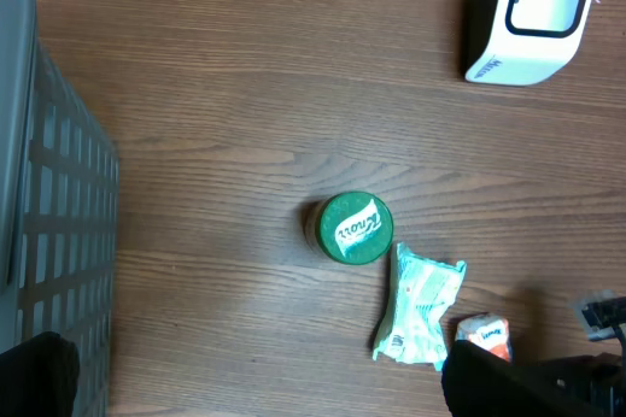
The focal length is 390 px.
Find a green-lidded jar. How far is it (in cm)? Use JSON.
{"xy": [349, 224], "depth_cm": 33.6}
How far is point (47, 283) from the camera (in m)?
0.210
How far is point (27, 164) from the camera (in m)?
0.171
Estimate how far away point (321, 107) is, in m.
0.430
